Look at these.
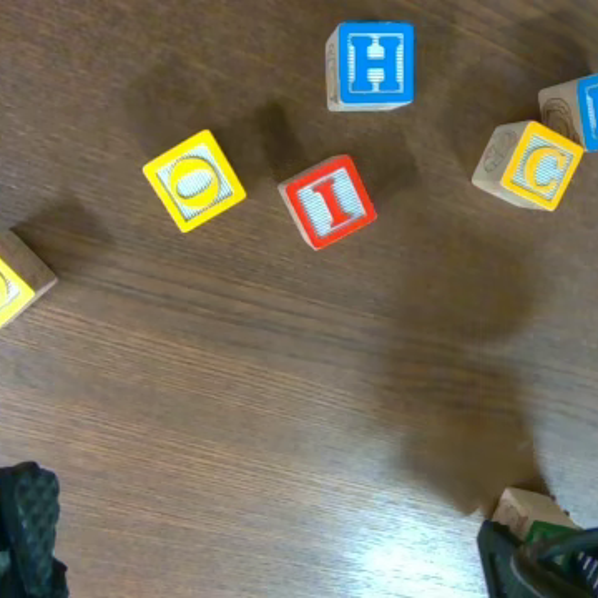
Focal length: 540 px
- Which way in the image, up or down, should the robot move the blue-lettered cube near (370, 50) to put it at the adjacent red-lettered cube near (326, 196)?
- Down
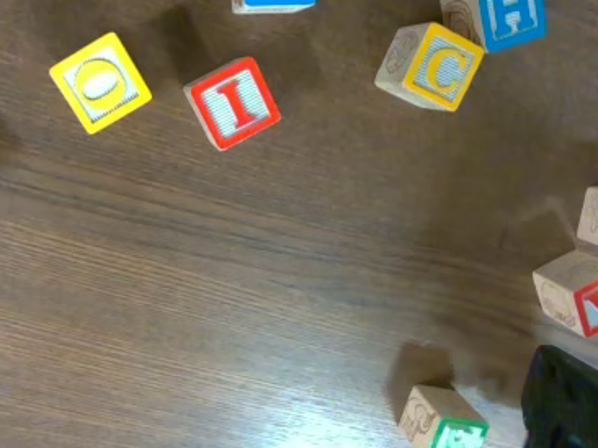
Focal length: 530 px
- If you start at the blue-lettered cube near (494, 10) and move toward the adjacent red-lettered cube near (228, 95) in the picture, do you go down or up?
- Down
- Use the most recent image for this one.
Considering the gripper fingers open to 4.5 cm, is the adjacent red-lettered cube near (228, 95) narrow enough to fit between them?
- Yes
